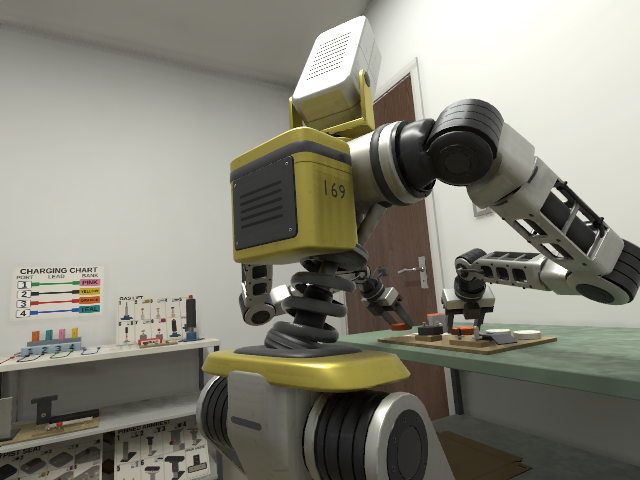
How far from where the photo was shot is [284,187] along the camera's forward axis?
48.2cm

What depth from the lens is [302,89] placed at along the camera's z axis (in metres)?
0.661

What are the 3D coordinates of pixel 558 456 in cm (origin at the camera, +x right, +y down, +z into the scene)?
(70.5, 64.0, 110.0)

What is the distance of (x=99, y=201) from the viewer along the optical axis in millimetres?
2225

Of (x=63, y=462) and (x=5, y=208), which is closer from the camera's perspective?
(x=63, y=462)

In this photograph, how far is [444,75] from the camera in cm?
167.0

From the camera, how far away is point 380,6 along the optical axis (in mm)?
2091

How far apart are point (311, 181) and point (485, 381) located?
4.435ft

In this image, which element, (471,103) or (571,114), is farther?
(571,114)

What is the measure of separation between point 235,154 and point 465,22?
1.680 meters

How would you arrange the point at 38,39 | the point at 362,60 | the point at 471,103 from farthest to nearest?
1. the point at 38,39
2. the point at 362,60
3. the point at 471,103

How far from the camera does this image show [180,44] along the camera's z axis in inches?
95.00

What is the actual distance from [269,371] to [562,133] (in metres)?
1.267

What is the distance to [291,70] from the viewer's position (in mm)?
2769

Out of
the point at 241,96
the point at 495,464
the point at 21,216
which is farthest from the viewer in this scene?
the point at 241,96

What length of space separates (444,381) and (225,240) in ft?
5.313

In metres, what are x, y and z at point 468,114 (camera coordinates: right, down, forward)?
(0.186, -0.157, 0.466)

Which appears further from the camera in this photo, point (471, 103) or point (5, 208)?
point (5, 208)

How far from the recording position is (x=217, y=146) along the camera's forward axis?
262.9cm

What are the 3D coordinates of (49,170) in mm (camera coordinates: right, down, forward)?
(-1550, -398, 2133)

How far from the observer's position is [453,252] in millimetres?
1614

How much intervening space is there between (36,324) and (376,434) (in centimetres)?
227.6

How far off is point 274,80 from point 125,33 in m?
1.032
